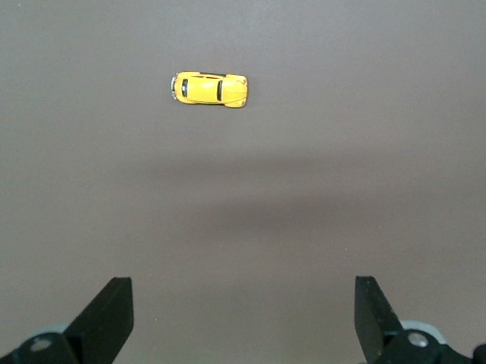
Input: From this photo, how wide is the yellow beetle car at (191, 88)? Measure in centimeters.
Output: About 4.4 centimeters
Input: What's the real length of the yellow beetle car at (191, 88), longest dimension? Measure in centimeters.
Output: About 11.1 centimeters
